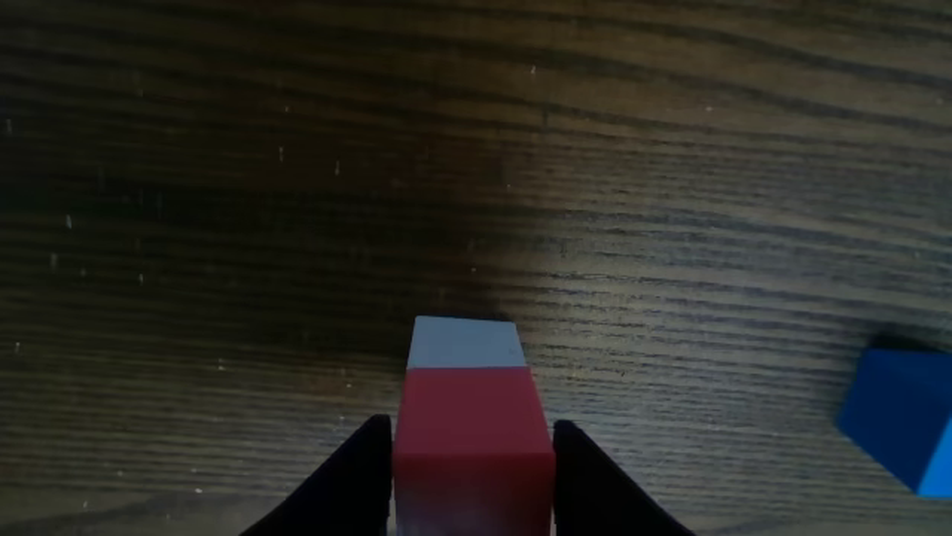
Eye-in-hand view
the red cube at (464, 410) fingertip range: 1.2 cm
